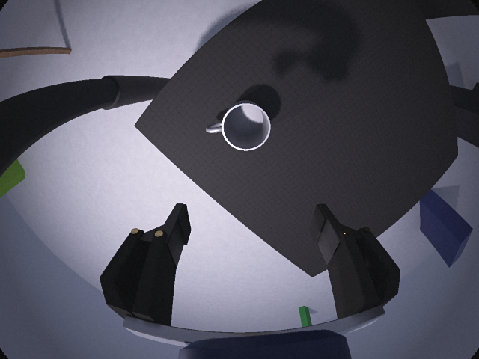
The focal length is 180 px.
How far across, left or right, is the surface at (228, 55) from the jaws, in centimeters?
3.0 cm left
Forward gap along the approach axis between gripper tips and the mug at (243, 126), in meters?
about 0.309 m
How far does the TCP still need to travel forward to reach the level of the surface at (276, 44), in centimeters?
about 31.3 cm
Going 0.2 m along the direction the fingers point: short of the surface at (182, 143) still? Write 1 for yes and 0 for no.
1
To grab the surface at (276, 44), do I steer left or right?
right
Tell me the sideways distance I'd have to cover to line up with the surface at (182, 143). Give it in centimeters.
14.5 cm left
